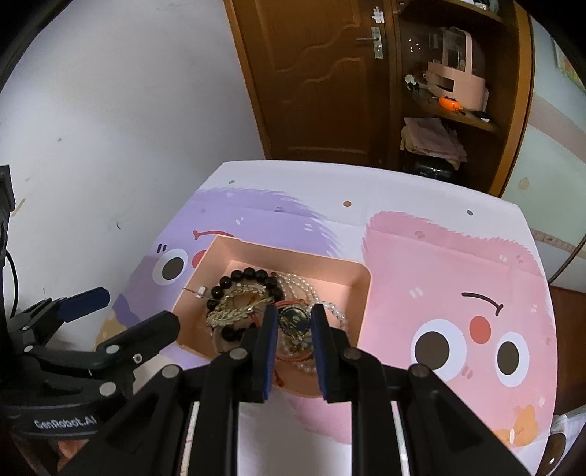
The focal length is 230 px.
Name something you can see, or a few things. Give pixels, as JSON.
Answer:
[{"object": "dark round charm", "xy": [293, 319]}]

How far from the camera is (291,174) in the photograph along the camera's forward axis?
396 millimetres

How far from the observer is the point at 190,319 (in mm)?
219

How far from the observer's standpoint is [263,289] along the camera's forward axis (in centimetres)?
22.8

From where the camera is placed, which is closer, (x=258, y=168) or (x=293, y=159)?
(x=258, y=168)

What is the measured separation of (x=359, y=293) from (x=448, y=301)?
0.362ft

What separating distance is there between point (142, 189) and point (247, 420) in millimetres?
861

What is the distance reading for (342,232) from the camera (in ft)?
0.952

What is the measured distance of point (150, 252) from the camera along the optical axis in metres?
0.328

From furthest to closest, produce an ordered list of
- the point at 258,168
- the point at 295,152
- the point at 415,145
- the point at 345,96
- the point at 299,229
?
the point at 295,152
the point at 345,96
the point at 415,145
the point at 258,168
the point at 299,229

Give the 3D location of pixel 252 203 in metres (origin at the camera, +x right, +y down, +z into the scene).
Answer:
(-0.068, -0.080, 0.358)

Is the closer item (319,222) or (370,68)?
(319,222)

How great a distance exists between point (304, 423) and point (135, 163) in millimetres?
908

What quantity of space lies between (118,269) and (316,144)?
1.316 m

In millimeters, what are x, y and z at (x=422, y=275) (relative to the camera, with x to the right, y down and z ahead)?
(152, 27, 232)

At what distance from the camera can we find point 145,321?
93mm

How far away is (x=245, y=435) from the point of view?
154mm

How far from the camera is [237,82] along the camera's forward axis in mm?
1017
